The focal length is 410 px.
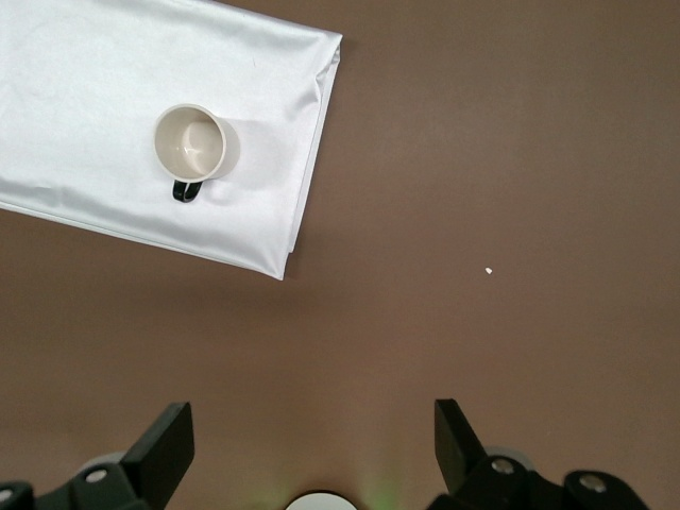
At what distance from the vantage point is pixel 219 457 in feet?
2.247

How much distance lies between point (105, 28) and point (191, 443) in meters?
0.628

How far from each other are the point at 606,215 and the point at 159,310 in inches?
27.07

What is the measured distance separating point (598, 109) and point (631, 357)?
1.247 feet

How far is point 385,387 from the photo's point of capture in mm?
654

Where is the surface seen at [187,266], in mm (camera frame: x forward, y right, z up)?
(626, -236, -14)

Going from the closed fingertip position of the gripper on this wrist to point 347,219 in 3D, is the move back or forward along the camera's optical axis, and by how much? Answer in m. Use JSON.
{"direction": "forward", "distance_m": 0.443}

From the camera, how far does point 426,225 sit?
606mm

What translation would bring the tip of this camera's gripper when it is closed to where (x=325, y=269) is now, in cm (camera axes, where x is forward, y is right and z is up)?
(45.8, -1.5, 4.1)

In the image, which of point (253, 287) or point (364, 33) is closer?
point (364, 33)

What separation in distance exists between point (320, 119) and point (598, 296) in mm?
493

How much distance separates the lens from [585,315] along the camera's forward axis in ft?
2.049

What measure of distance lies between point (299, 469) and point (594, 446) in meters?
0.487

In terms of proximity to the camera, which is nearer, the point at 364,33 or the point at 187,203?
the point at 364,33

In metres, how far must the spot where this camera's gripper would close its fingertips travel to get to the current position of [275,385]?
0.524

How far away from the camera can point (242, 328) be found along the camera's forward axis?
64.2cm

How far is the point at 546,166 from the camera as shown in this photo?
0.586 m

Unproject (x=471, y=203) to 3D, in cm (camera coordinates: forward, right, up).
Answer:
(59.9, 18.7, 7.8)

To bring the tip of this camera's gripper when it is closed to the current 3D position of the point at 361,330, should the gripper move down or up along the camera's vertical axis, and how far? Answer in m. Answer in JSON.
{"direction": "down", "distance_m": 0.055}

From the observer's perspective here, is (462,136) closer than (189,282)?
Yes

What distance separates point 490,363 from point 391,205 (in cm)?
29.4

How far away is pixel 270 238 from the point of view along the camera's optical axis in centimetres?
60.8

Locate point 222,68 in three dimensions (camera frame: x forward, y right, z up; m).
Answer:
(0.569, -0.167, 0.262)

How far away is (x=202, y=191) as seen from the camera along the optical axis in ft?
1.972

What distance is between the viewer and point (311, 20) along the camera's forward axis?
559 mm
